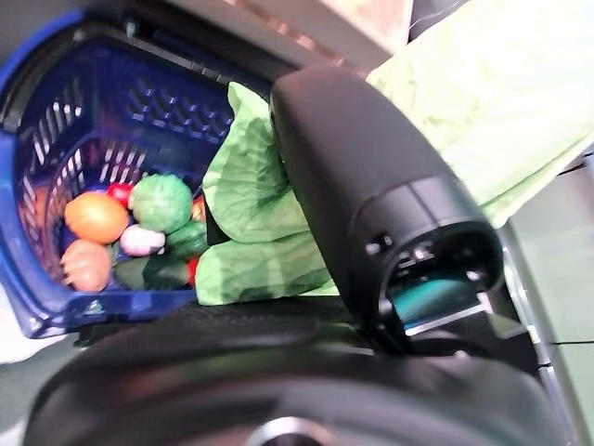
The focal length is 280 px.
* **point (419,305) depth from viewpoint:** 5.2 cm
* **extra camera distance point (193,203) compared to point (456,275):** 45.0 cm
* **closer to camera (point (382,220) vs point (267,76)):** point (382,220)
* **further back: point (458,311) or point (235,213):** point (235,213)
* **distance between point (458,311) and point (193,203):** 50.0 cm
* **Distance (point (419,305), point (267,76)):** 38.7 cm
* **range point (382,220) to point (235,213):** 6.2 cm
